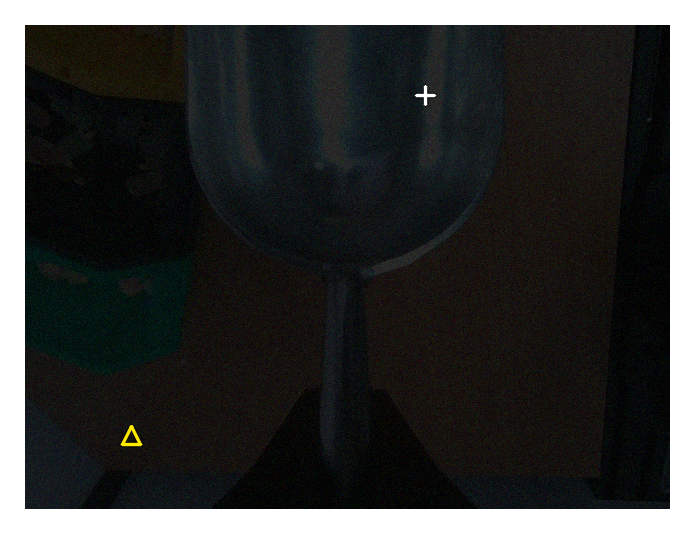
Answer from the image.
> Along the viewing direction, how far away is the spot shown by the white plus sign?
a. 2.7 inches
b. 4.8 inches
b
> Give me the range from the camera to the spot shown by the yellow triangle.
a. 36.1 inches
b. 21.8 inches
b
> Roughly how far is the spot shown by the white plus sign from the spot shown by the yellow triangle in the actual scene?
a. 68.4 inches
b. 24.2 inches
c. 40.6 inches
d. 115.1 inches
b
